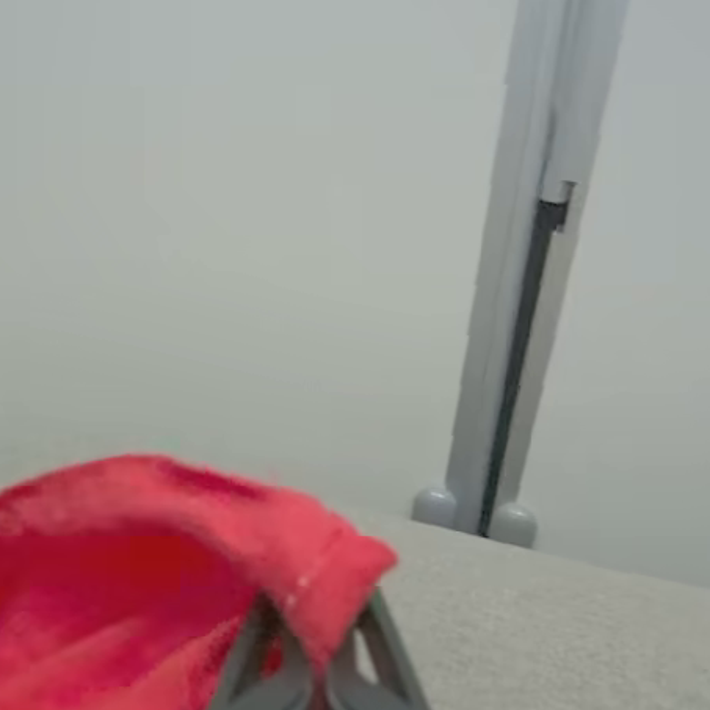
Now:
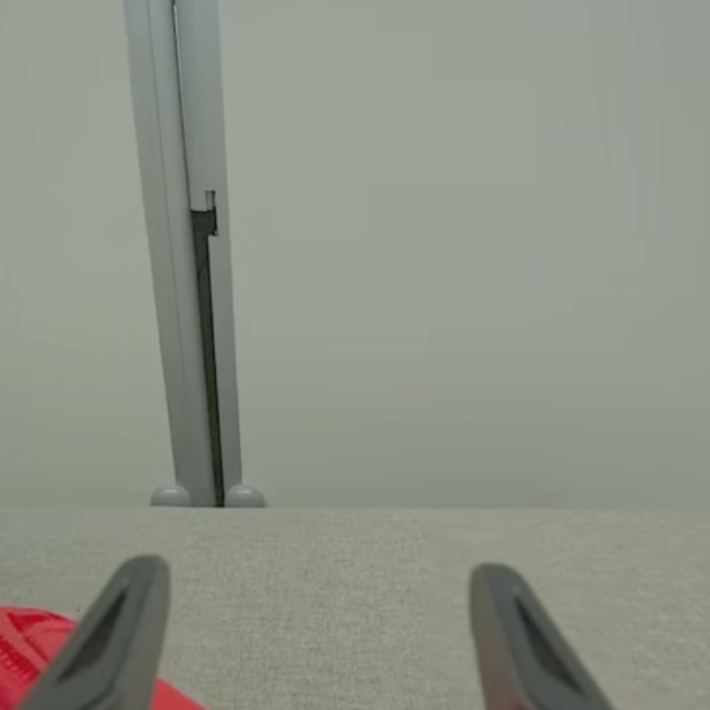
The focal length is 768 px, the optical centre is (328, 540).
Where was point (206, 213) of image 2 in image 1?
[556, 206]
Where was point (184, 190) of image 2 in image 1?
[538, 176]
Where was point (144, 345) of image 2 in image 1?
[450, 337]
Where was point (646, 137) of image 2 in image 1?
out of view
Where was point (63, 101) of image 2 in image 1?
[431, 64]
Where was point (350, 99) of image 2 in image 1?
out of view
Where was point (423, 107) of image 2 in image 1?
out of view
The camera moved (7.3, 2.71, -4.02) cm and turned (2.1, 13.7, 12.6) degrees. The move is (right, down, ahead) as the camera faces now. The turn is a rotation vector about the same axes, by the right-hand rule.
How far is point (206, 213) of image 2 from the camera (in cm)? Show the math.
Same point in image 1: (556, 206)
Lens distortion: small
With the camera's turn undone = (556, 206) rotated by (-2.1, -13.7, -12.6) degrees = (295, 228)
Parallax in x = 295 - 206 = 89 px
Pixels from centre = 295 - 328 = -33 px
Depth = (focal length × move right - pixels from centre × move ahead) / parallax = (768 × 7.3 - (-33) × (-4.02)) / 89 = (5606.4 - 132.66) / 89 = 5473.74 / 89 = 61.5 cm
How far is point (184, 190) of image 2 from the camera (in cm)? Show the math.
Same point in image 1: (538, 176)
Lens distortion: small
With the camera's turn undone = (538, 176) rotated by (-2.1, -13.7, -12.6) degrees = (272, 202)
Parallax in x = 272 - 184 = 88 px
Pixels from centre = 272 - 328 = -56 px
Depth = (focal length × move right - pixels from centre × move ahead) / parallax = (768 × 7.3 - (-56) × (-4.02)) / 88 = (5606.4 - 225.12) / 88 = 5381.28 / 88 = 61.2 cm
